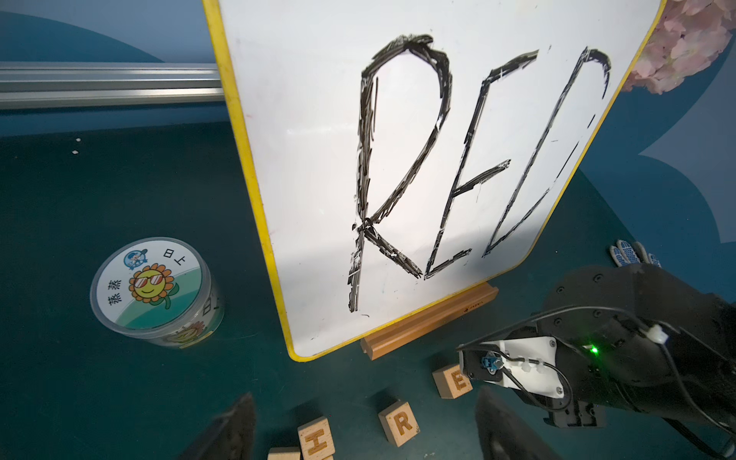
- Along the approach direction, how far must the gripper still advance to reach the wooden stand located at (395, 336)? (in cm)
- 14.6 centimetres
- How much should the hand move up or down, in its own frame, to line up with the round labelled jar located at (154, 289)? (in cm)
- Down: 3.7 centimetres
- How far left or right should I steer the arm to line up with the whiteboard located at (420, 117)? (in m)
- Right: 0.036 metres
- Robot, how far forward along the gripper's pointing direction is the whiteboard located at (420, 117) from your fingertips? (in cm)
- 11.8 centimetres
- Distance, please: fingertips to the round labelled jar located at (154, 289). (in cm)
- 21.3 centimetres
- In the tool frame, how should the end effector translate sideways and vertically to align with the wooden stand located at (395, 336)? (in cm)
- Right: 3.4 centimetres, then down: 11.5 centimetres
